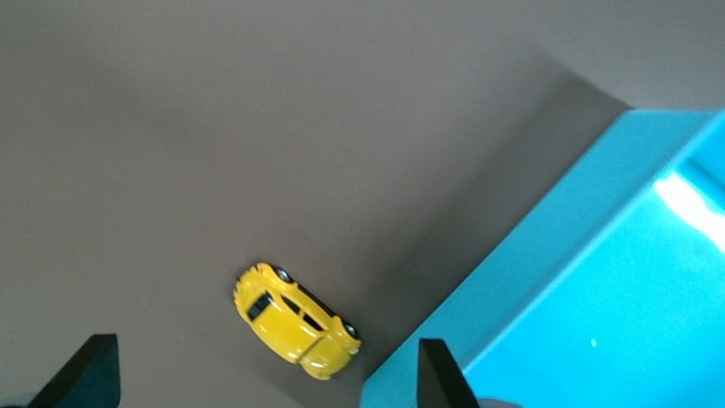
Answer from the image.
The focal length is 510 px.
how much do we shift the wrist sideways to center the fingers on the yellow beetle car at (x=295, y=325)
0.005 m to the right
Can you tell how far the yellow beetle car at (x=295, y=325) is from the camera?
roughly 0.376 m
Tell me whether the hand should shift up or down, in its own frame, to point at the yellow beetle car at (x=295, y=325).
down
